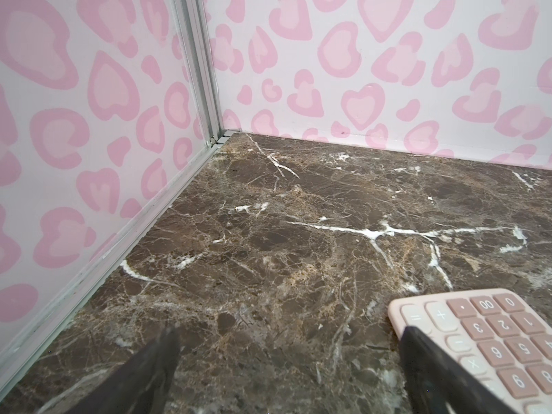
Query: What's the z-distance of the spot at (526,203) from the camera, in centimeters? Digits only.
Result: 28.9
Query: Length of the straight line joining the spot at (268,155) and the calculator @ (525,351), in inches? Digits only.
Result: 13.9
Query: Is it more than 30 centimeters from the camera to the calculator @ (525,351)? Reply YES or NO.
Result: NO
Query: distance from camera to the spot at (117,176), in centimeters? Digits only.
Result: 32.4
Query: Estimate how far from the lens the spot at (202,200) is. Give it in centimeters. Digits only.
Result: 31.6
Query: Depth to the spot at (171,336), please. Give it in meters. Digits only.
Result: 0.092
